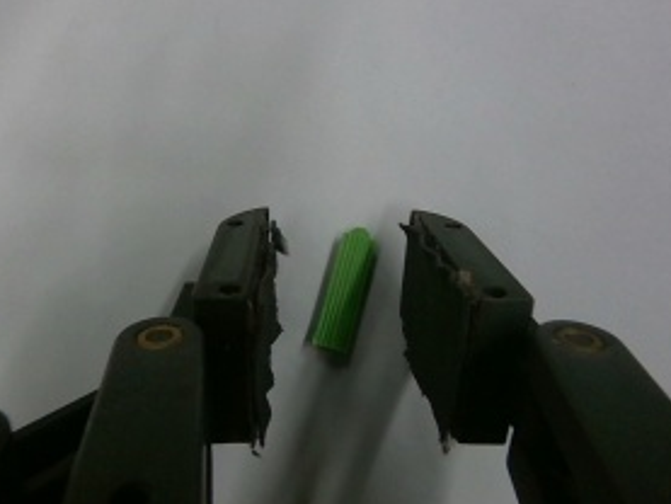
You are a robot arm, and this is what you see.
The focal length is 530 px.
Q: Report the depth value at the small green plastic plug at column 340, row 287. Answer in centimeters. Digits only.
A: 10.7
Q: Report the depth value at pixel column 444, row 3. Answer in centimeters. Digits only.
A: 12.6
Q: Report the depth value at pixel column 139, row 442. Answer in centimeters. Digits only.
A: 5.1
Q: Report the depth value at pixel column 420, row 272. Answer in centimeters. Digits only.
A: 8.6
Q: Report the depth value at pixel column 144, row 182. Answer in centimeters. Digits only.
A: 11.0
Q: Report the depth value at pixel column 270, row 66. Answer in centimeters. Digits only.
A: 11.8
